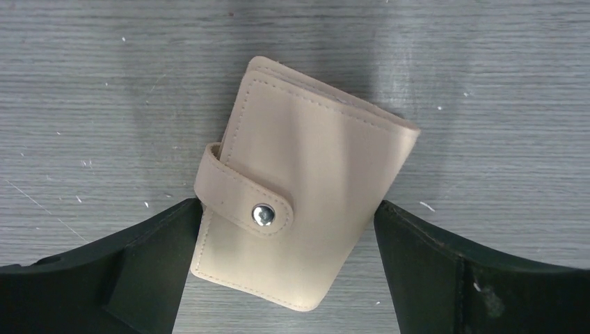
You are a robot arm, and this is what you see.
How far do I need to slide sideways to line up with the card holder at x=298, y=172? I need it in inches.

right: 0.2

